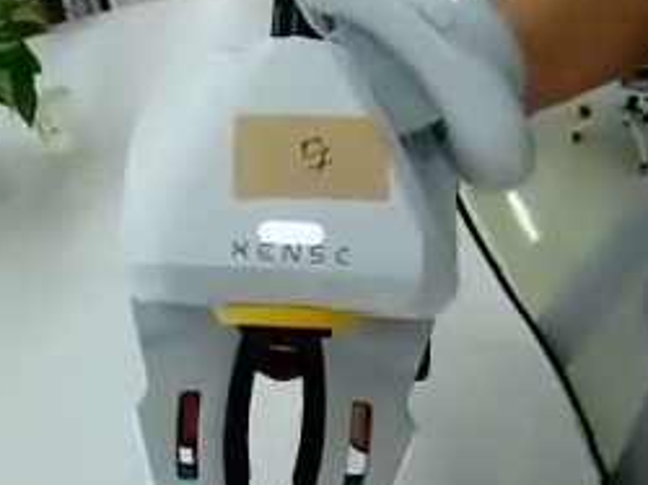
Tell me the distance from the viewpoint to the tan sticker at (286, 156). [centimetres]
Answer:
Around 8.8 centimetres.
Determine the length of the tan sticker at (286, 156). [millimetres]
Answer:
Around 25 millimetres.
